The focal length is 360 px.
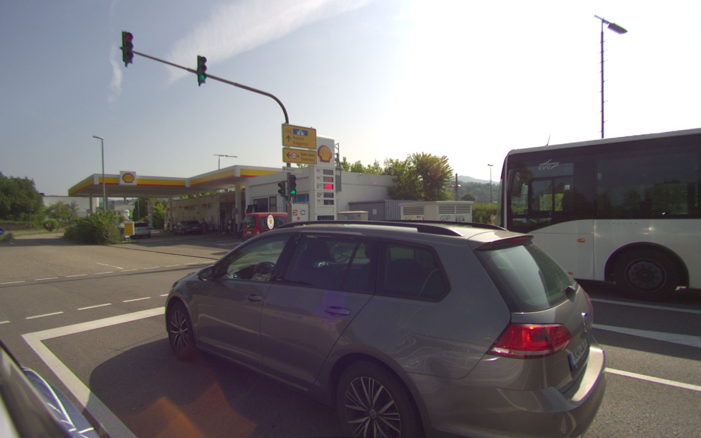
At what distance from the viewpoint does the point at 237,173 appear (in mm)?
27198

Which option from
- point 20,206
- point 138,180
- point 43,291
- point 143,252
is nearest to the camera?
point 43,291

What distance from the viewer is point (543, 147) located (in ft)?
24.9

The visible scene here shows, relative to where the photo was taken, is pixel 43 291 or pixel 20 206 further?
pixel 20 206

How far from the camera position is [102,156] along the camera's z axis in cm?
2930

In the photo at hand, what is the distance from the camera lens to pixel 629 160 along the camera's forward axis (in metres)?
8.28

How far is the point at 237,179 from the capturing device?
3142 cm

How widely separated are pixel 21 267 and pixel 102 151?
2027cm

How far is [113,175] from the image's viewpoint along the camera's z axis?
100 ft

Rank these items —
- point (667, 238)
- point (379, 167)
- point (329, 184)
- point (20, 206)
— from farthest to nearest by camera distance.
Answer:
point (20, 206) → point (379, 167) → point (329, 184) → point (667, 238)

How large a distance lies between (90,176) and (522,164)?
34537mm

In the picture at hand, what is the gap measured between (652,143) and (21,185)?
104m

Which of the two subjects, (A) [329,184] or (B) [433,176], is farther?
(B) [433,176]

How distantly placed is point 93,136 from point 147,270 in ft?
79.0

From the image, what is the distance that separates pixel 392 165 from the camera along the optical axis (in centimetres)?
2801

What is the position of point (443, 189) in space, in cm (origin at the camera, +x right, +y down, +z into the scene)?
(672, -185, 2488)

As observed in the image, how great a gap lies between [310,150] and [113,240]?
62.4ft

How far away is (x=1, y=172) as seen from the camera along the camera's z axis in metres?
79.8

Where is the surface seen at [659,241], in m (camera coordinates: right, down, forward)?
(5.45, 0.39, 6.33)

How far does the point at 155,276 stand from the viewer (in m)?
9.81

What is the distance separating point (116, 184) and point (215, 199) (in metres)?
8.86

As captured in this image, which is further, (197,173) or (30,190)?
(30,190)

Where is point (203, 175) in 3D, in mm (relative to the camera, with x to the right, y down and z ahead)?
(-12324, -3581, 31773)
